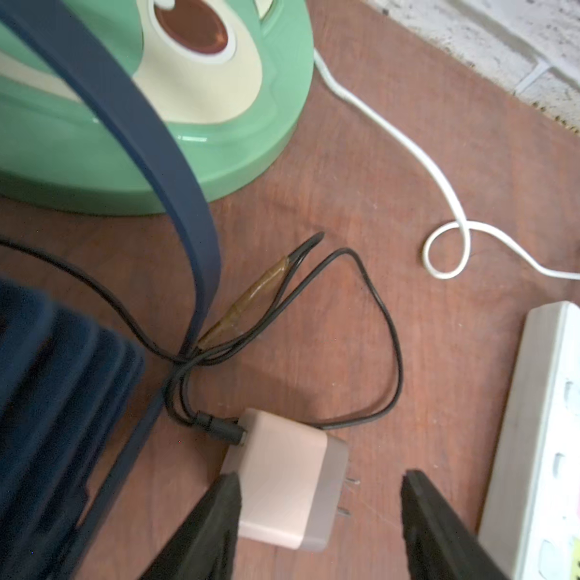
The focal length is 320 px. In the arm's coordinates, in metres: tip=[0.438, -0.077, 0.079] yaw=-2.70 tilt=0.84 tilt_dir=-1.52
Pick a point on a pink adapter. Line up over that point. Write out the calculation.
Pink adapter: pixel (288, 482)
Spot straight below the gripper: (287, 457)
Offset right in the image ≈ 0.001 m
Offset up in the image ≈ -0.008 m
Image right, in the arm's axes = (cos(yaw), sin(yaw)) = (cos(-2.70), sin(-2.70)) = (-0.904, -0.427)
Image up, in the arm's axes = (-sin(yaw), cos(yaw)) = (0.427, -0.904)
Move = offset right · image right + offset up · image up = 0.001 · (-0.904, -0.427) + (-0.008) · (0.427, -0.904) = (-0.004, 0.007) m
Target = tip + move = (0.438, -0.077) + (-0.004, 0.007) = (0.434, -0.070) m
Distance to move = √((-0.004)² + 0.007²) = 0.008 m
Lined up before moving (within 0.02 m)? 0.008 < 0.02, so yes
